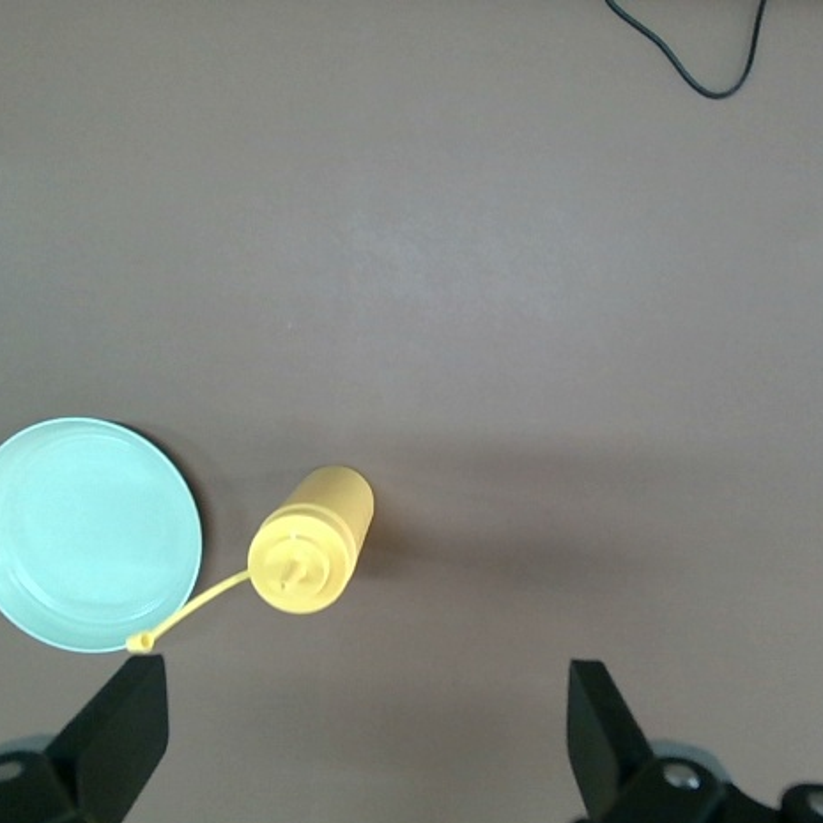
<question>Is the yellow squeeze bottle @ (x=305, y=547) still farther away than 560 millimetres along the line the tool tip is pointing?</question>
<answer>no</answer>
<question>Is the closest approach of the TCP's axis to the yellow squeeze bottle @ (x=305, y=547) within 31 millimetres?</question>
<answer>no</answer>
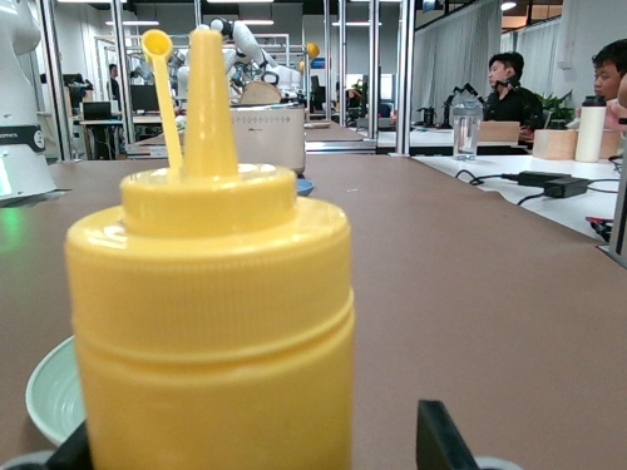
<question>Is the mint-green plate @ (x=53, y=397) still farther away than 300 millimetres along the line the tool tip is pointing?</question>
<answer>no</answer>
